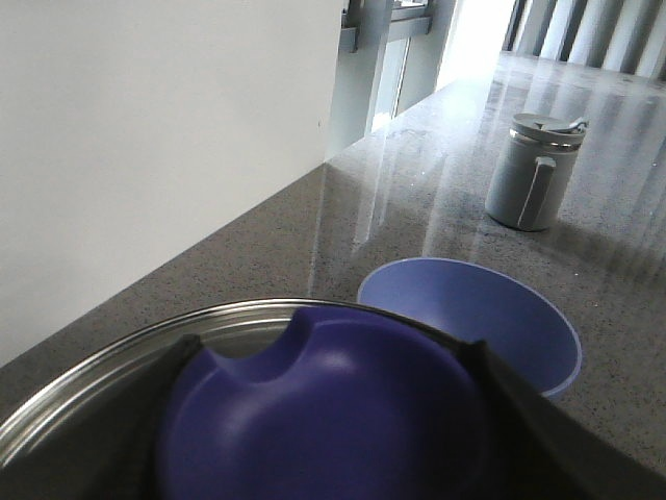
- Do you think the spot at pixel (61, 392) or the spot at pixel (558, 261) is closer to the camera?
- the spot at pixel (61, 392)
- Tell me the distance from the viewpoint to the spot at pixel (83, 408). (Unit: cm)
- roughly 16.8 cm
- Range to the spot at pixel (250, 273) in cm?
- roughly 46.6 cm
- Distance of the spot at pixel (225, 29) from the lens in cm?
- roughly 42.9 cm
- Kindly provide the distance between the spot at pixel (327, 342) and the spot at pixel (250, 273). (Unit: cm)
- roughly 37.6 cm
